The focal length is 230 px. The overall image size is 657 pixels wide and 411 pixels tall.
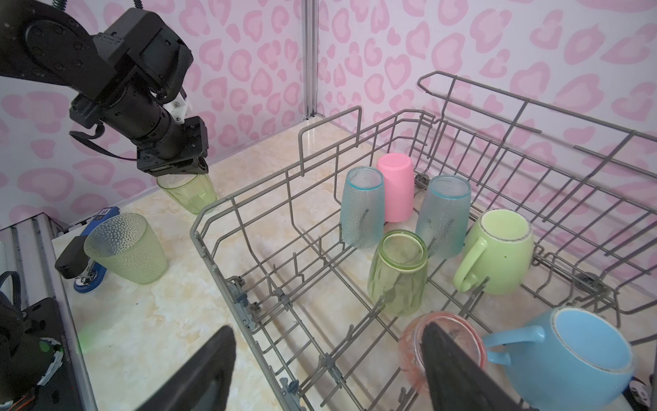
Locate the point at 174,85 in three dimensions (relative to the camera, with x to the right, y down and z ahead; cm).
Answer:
(-19.3, -14.4, 29.0)

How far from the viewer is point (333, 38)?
0.659m

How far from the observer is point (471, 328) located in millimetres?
221

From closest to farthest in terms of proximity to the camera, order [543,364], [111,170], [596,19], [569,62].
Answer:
1. [543,364]
2. [596,19]
3. [569,62]
4. [111,170]

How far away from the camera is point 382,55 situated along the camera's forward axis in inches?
23.01

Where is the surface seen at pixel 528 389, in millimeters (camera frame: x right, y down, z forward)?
(225, 190, 255)

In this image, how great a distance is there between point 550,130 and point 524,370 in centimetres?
40.6

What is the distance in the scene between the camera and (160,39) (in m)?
0.268

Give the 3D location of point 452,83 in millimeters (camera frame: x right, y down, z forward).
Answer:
(272, -251, 496)

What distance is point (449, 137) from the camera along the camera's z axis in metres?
0.559

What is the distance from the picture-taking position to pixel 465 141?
0.539 meters

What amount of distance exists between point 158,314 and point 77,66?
31.4 centimetres

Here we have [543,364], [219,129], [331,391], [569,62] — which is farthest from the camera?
[219,129]

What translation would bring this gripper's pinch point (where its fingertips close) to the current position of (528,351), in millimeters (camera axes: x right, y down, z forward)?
(217, 94, 151)

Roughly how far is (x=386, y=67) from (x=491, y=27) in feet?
0.738

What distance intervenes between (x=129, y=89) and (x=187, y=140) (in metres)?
0.100

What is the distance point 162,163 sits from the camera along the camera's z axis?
34.2 cm

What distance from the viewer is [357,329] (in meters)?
0.356

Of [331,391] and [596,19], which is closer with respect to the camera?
[331,391]

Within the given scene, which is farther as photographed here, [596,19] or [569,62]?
[569,62]

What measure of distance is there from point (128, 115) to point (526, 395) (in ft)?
1.790

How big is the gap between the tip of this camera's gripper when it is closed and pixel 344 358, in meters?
0.279

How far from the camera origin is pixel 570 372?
21.3 centimetres

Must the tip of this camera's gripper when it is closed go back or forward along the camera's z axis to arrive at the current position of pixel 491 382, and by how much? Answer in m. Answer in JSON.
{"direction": "back", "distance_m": 0.031}

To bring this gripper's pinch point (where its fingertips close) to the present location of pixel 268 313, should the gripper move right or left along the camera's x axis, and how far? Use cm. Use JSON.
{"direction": "left", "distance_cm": 8.7}

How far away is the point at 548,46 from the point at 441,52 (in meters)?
0.177
